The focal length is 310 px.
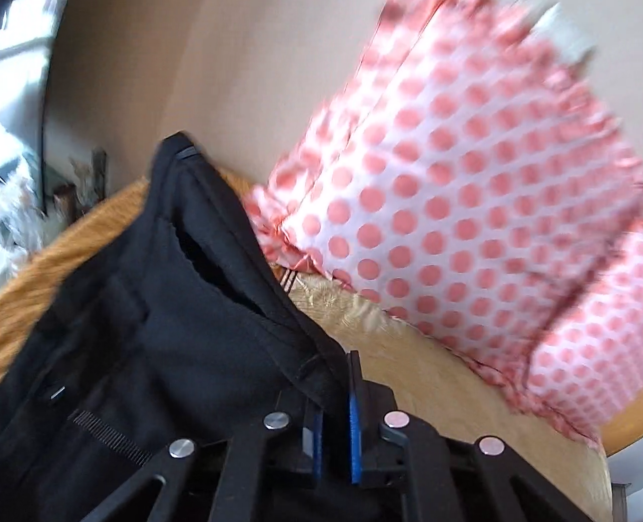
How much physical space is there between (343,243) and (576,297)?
1.446 ft

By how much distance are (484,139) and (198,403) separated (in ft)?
1.201

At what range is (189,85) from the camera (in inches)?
16.97

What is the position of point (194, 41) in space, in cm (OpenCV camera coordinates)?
(-21.3, -36.7, 38.1)

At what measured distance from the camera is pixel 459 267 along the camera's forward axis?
35.4 cm

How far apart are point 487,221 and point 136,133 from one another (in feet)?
2.061

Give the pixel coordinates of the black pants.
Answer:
[147, 338]

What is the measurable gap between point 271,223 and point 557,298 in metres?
0.446

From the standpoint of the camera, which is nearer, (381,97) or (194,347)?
(194,347)

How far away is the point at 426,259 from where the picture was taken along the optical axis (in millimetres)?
356

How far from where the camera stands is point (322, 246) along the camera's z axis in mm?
384

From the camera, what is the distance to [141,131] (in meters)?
0.494

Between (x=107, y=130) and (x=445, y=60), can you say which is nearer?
(x=445, y=60)

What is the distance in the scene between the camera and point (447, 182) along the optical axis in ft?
1.058

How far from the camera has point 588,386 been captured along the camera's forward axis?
0.372 m

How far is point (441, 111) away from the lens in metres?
0.298

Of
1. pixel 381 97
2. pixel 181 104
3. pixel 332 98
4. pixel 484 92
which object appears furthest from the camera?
pixel 181 104

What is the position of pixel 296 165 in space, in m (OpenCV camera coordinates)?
(-0.034, -0.127, 0.396)

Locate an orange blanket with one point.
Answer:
(38, 278)
